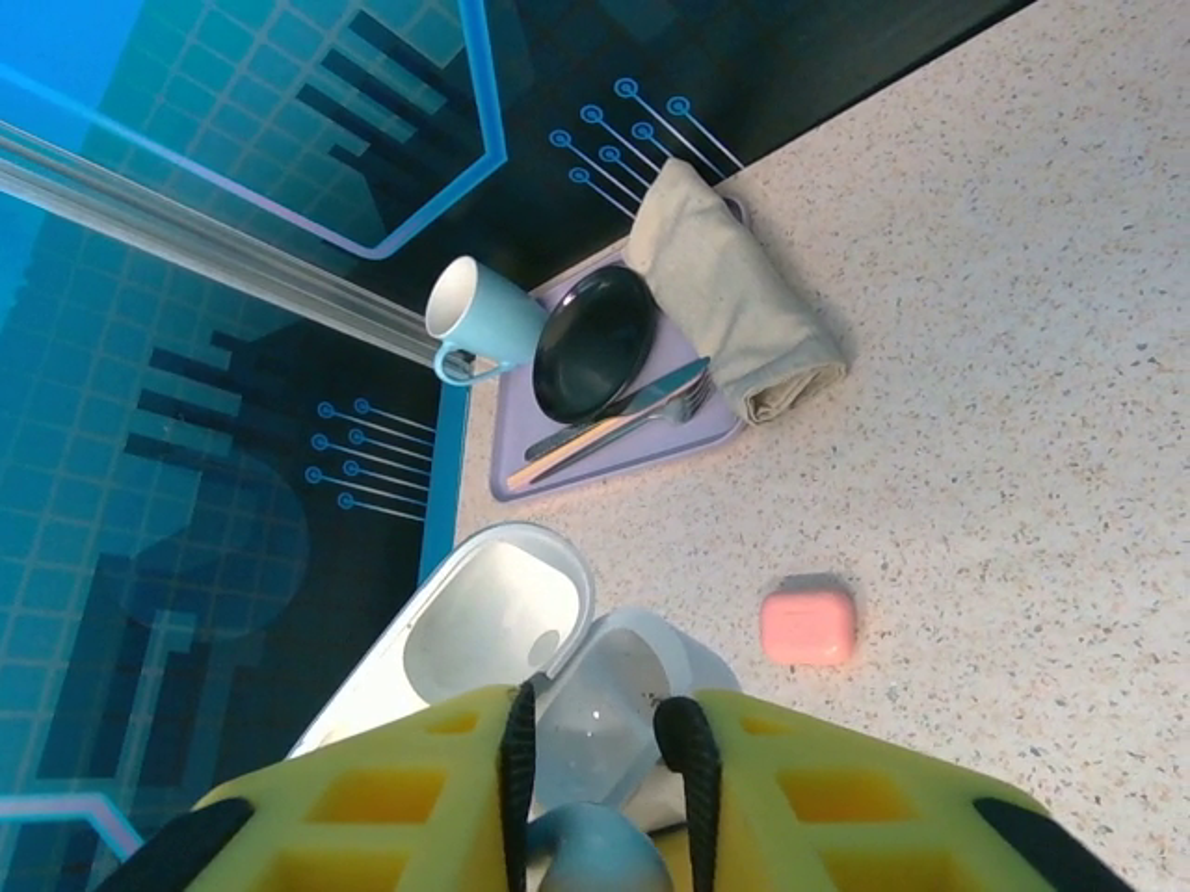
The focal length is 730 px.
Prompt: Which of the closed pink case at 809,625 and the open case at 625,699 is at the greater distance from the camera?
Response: the closed pink case

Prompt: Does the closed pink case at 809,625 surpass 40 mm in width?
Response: yes

